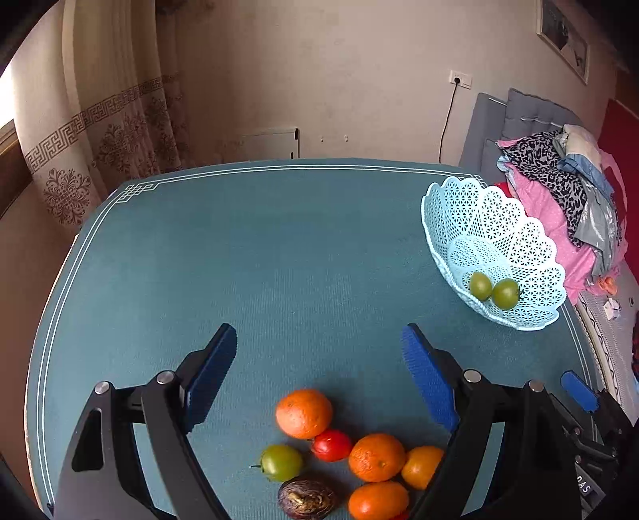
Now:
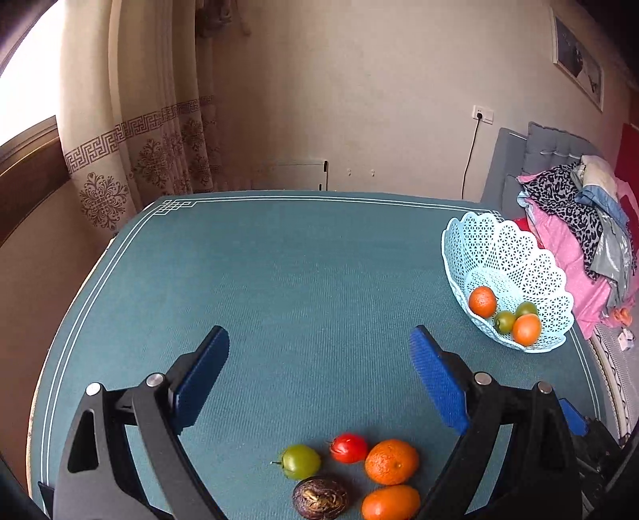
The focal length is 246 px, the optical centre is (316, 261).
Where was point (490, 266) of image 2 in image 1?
[474, 234]
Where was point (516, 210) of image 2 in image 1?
[496, 174]
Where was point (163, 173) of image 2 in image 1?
[127, 158]
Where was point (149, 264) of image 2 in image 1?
[114, 257]
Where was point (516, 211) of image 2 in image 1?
[497, 175]
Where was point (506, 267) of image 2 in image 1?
[492, 235]
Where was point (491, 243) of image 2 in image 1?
[475, 210]
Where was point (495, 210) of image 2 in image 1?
[476, 175]
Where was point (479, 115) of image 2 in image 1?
[457, 80]
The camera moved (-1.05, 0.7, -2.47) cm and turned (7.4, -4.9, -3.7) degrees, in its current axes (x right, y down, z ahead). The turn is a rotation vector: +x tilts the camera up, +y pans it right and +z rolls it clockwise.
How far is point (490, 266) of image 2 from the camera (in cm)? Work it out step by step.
Match in image 1: (474, 234)
Lens distortion: too large to triangulate
Depth ≈ 29.9 cm
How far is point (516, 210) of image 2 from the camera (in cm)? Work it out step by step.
Match in image 1: (496, 174)
Lens distortion: too large to triangulate
Depth ≈ 115.1 cm
